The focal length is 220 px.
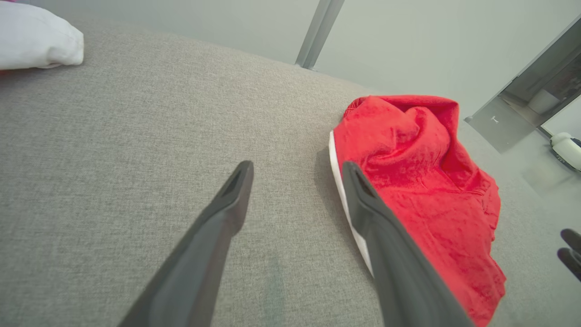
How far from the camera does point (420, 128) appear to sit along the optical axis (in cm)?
23.4

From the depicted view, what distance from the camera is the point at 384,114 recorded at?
22.1cm

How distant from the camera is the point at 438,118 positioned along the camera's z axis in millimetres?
267

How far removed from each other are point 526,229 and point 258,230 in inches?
16.83

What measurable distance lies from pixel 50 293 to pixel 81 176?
71 mm

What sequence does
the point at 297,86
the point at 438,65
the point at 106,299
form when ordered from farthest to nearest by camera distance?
the point at 438,65 > the point at 297,86 > the point at 106,299

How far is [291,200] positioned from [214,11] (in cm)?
60.3

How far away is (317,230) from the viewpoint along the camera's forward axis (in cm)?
18.5

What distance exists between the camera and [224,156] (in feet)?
0.646

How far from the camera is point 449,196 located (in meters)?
0.237

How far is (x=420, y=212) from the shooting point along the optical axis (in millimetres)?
223

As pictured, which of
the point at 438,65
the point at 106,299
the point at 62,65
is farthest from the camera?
the point at 438,65

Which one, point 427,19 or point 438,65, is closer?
point 427,19

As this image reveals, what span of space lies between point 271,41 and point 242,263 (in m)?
0.662

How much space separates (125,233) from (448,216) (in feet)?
0.906

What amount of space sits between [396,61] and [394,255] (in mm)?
915

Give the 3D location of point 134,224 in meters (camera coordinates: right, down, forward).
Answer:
(-0.100, 0.044, 0.140)

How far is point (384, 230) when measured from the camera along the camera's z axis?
0.069 m

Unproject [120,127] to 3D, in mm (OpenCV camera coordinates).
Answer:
(-139, -24, 178)

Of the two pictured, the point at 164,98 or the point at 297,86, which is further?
the point at 297,86

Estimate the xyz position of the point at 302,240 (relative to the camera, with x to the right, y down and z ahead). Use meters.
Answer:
(0.010, 0.066, 0.175)

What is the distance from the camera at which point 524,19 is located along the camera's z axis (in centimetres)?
77.0
